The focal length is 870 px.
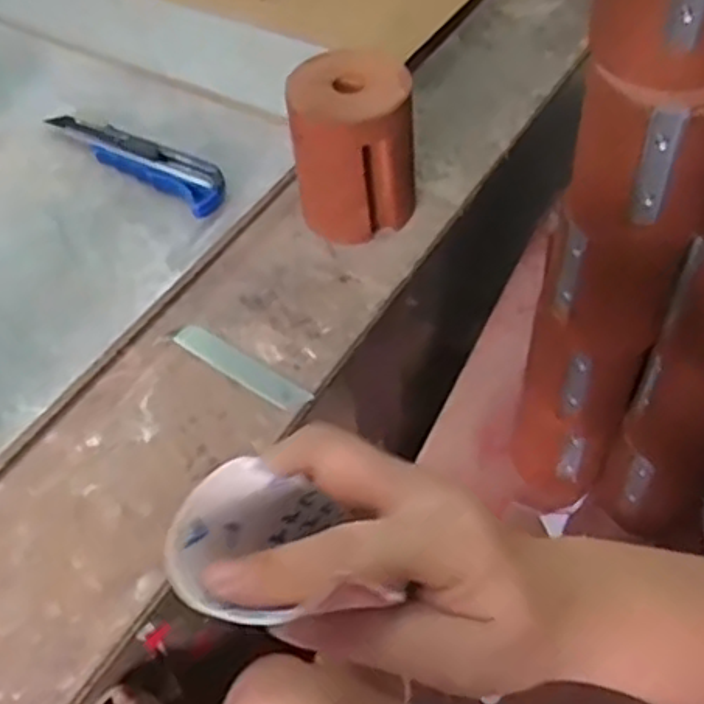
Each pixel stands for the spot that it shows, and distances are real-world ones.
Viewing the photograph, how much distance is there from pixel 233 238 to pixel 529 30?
0.344 metres

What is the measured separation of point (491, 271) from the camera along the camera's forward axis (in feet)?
4.281

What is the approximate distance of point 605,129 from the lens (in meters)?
0.442

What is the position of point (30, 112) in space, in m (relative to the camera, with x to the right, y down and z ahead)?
(-0.245, -0.183, 0.672)

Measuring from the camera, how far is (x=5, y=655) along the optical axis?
0.430 m

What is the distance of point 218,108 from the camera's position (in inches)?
25.64

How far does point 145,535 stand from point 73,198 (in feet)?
0.823

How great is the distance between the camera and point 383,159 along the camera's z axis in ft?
1.783

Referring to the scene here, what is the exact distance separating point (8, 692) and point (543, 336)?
1.227 feet

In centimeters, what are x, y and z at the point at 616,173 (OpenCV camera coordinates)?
(14.2, -9.6, 45.4)

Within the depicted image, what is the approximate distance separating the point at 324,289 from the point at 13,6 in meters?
0.452

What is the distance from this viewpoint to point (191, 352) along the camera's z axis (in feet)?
1.762

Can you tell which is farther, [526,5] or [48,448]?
[526,5]

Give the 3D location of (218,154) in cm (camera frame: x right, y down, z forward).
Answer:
(-9.4, -14.1, 61.8)

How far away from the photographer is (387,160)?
54.6cm

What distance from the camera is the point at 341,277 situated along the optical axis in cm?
56.4

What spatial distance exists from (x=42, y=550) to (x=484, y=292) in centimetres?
96.0

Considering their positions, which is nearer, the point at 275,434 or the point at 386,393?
the point at 275,434

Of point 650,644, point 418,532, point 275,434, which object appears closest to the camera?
point 418,532

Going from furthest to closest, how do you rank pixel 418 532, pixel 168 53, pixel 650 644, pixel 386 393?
1. pixel 386 393
2. pixel 168 53
3. pixel 650 644
4. pixel 418 532

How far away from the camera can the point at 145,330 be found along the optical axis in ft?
1.789

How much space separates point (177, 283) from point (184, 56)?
9.12 inches

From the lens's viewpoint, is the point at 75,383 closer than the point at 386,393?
Yes
